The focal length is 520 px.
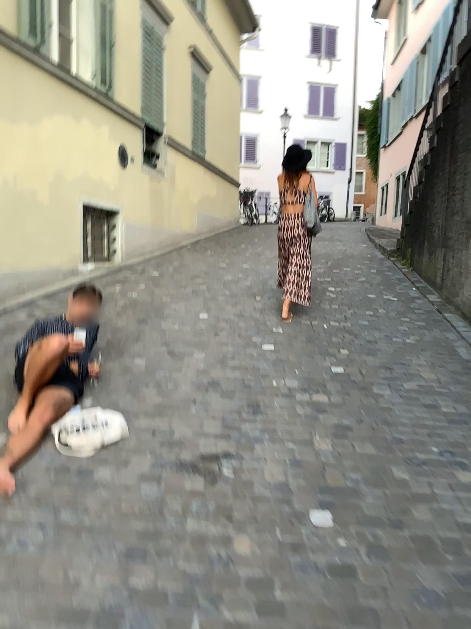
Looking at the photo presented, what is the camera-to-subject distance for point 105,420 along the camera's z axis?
2.76 metres

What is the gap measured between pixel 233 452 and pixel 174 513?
1.76 ft

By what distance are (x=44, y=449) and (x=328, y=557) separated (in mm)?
1480

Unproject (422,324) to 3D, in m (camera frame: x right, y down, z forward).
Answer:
(1.79, 0.16, 4.99)

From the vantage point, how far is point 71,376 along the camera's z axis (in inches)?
111

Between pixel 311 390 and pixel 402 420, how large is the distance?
2.04ft

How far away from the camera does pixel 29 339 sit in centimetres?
302

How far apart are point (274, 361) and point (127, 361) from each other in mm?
1111

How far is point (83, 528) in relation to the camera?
202 cm

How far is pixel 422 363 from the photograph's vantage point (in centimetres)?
403

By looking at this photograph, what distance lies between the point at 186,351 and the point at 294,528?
2165 millimetres

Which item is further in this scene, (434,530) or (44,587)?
(434,530)

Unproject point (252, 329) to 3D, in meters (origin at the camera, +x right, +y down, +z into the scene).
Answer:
(0.16, 0.19, 4.63)

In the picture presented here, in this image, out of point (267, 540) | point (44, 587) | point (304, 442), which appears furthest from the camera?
point (304, 442)

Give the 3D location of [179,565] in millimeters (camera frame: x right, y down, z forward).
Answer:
(-196, 907, 1840)

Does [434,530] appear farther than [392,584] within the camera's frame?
Yes

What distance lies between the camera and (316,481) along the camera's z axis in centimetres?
240

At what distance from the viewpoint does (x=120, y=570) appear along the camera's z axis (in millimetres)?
1812

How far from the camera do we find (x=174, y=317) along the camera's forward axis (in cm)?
474

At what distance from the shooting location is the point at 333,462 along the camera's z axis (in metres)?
2.58

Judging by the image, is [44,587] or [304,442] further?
[304,442]

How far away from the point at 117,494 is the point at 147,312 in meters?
2.72

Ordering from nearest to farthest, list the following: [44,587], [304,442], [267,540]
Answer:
1. [44,587]
2. [267,540]
3. [304,442]
